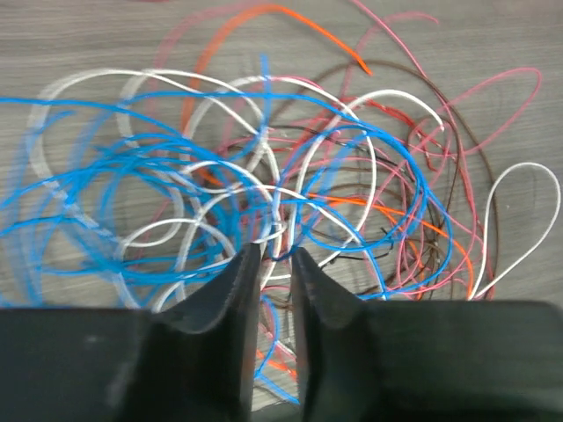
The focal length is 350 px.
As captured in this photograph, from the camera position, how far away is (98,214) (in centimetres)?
18.3

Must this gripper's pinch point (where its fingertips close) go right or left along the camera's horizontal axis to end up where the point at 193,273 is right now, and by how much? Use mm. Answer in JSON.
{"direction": "left", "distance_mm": 44}

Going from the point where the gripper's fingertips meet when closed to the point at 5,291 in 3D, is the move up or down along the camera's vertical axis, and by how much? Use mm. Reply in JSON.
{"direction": "down", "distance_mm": 23}

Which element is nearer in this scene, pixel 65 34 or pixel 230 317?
pixel 230 317

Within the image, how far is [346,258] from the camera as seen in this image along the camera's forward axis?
0.731ft

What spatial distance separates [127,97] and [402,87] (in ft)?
0.54

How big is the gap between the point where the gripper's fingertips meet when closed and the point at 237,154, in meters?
0.07

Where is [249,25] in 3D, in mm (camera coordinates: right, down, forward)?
(-18, -104, 190)

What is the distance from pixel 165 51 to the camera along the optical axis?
181 mm

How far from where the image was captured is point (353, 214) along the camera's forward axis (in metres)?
0.22

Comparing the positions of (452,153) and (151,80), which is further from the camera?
(452,153)

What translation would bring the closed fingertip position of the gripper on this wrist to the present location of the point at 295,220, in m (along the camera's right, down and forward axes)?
(0.011, -0.014, 0.055)

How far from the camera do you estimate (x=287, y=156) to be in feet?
0.67

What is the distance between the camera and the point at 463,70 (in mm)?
227

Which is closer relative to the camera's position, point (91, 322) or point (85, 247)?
point (91, 322)

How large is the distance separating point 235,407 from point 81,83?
17.3 centimetres

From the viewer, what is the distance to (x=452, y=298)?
10.17 inches

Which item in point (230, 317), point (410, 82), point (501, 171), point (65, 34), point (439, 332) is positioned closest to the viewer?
point (439, 332)

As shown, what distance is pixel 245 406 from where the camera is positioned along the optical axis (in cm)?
8.1

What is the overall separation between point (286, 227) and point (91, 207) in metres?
0.10

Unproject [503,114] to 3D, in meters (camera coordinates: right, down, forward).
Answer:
(0.156, -0.069, 0.240)

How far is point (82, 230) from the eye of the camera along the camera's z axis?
0.598 ft

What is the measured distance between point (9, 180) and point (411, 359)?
206mm

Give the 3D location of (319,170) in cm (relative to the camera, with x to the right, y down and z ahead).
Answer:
(2.3, -2.6, 20.9)

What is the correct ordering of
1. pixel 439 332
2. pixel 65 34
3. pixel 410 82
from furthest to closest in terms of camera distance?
1. pixel 410 82
2. pixel 65 34
3. pixel 439 332
